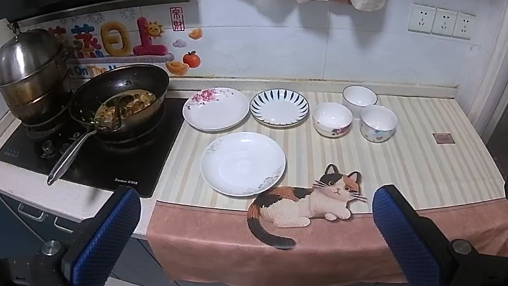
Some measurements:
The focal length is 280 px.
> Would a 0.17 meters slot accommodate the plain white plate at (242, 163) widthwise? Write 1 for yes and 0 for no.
0
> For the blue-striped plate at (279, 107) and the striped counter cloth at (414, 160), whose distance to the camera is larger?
The blue-striped plate is farther.
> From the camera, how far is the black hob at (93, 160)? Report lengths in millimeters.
Its depth is about 696 millimeters.
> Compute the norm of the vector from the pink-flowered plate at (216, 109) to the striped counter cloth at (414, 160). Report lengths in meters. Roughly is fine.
Around 0.62 meters.
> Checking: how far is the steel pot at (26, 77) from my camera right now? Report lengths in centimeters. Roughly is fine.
I'd say 66 centimeters.
